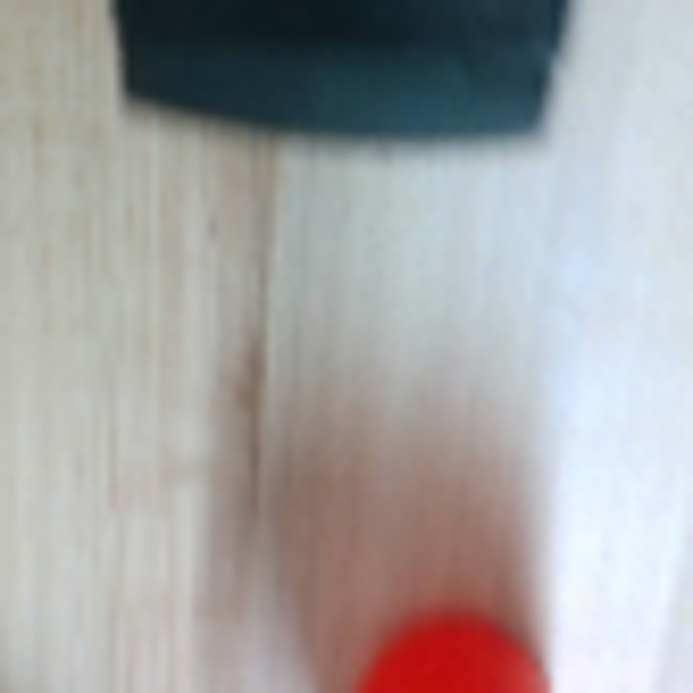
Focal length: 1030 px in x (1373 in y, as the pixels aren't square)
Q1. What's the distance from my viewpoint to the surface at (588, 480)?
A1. Roughly 24.0 centimeters

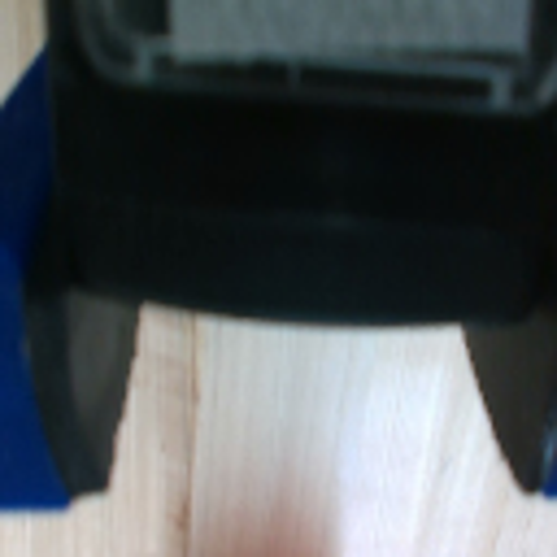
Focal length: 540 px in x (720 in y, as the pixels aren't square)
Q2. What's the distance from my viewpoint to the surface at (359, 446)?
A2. Roughly 23.4 centimeters

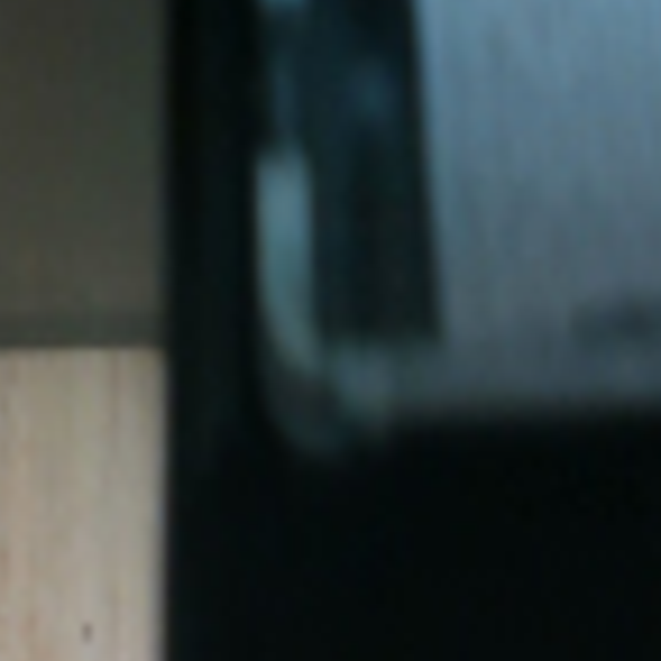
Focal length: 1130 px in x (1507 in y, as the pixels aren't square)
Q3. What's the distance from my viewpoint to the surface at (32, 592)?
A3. Roughly 19.4 centimeters

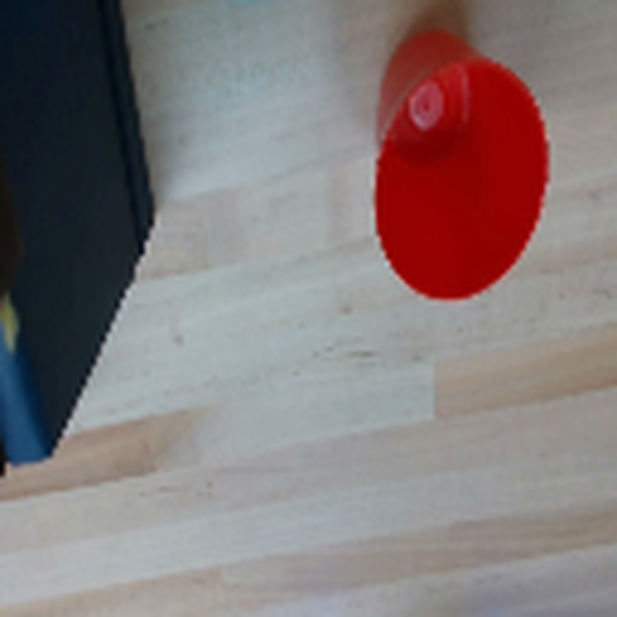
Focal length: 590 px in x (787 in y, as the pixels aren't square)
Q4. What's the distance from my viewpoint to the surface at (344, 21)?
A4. Roughly 31.1 centimeters

